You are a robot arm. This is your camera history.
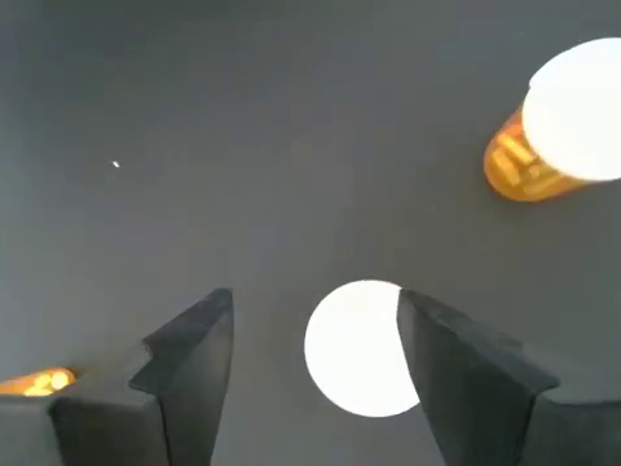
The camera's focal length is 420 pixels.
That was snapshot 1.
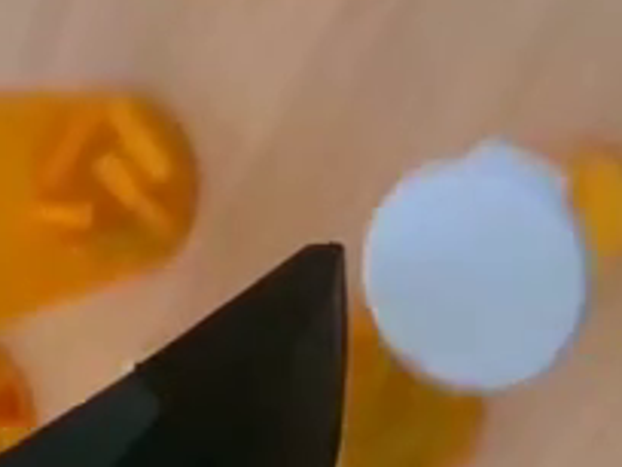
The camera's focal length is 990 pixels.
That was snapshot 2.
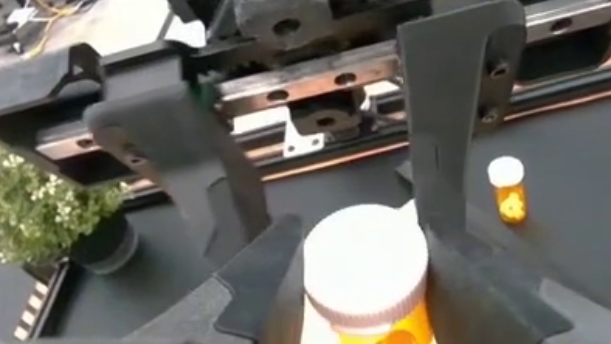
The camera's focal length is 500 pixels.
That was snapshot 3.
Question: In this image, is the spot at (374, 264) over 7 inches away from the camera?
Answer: No.

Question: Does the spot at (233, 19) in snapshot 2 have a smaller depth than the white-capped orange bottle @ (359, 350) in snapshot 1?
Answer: No.

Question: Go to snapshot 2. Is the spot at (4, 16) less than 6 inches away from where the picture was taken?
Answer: No.

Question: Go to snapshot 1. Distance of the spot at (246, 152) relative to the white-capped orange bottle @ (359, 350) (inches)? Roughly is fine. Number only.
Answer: 5

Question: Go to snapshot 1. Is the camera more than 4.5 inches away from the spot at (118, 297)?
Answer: Yes.

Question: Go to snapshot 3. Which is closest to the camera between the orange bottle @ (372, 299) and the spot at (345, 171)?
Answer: orange bottle @ (372, 299)

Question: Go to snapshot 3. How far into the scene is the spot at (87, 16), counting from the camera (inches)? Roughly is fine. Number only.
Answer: 151

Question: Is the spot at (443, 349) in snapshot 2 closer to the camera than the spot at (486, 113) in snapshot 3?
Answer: Yes.

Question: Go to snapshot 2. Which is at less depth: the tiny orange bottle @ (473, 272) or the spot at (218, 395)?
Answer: spot at (218, 395)

